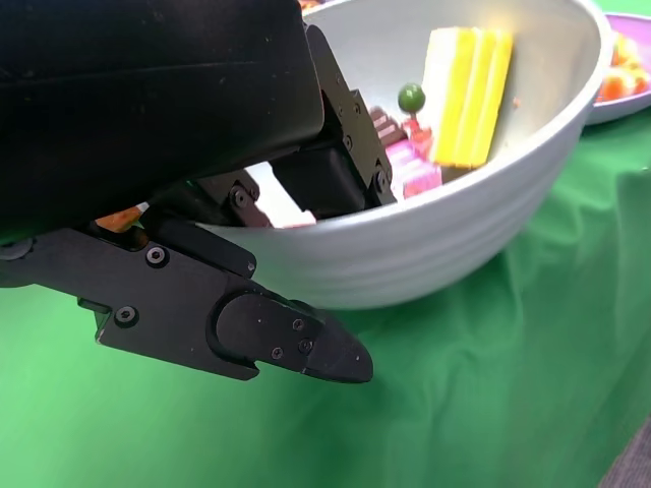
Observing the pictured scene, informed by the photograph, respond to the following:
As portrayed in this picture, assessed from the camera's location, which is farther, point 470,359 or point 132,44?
point 470,359

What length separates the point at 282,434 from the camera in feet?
0.529

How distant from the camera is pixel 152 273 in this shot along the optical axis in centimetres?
9.1

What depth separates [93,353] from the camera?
209mm

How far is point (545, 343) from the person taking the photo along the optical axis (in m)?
0.223

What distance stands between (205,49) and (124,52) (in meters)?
0.015

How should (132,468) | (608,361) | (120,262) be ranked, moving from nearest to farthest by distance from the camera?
1. (120,262)
2. (132,468)
3. (608,361)

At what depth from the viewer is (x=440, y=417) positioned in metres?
0.163

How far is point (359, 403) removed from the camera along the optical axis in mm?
165

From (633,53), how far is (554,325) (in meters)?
0.234

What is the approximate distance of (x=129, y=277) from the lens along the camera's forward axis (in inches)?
3.45

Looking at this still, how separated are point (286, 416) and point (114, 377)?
9.4cm

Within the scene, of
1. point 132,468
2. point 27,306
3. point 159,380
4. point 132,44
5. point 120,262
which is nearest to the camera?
point 132,44

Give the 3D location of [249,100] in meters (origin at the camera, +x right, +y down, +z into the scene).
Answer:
(-0.017, -0.029, 0.080)

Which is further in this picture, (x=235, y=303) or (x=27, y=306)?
(x=27, y=306)

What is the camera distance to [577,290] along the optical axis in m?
0.227

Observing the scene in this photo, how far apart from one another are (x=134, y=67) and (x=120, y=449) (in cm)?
16.7

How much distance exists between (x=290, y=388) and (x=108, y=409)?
0.286 ft

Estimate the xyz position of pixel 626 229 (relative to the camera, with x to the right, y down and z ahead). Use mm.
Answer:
(182, -10, 244)

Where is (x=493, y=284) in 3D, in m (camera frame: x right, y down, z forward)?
(0.079, 0.019, 0.195)

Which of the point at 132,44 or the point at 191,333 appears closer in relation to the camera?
the point at 132,44

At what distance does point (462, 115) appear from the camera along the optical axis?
0.668ft

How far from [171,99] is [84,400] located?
0.597ft
